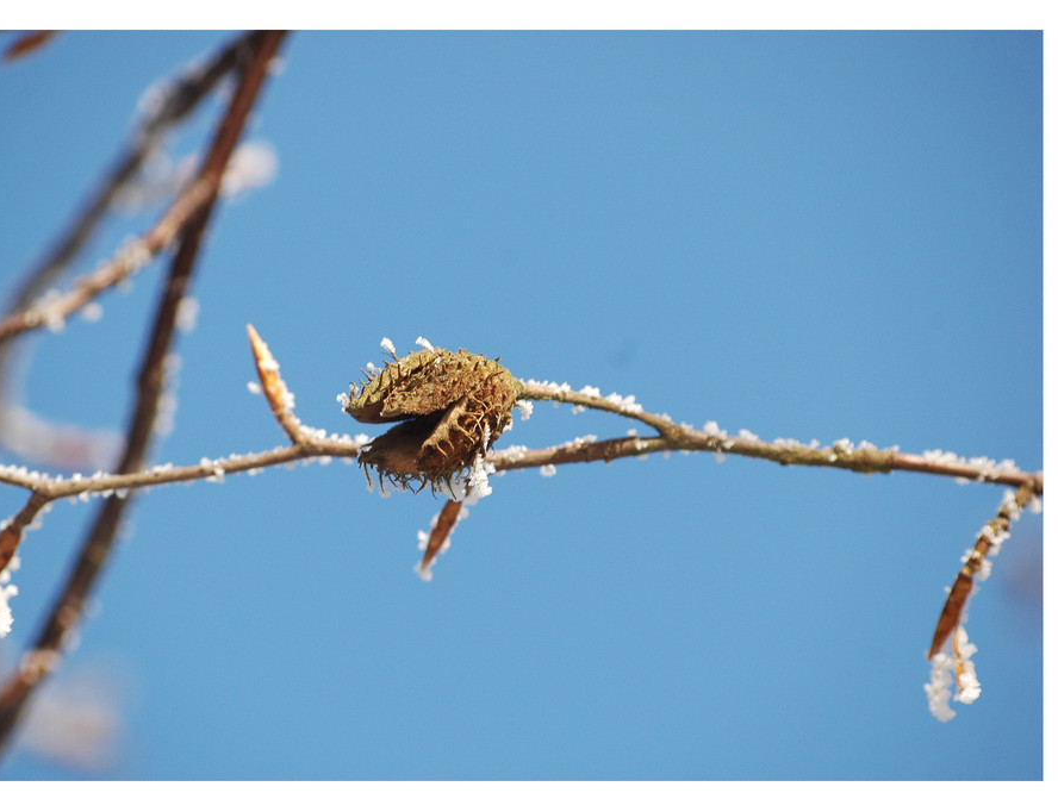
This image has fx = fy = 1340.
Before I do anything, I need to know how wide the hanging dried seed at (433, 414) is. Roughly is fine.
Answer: Probably around 0.02 m.
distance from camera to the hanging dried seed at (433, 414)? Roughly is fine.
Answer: Its depth is about 0.15 m.
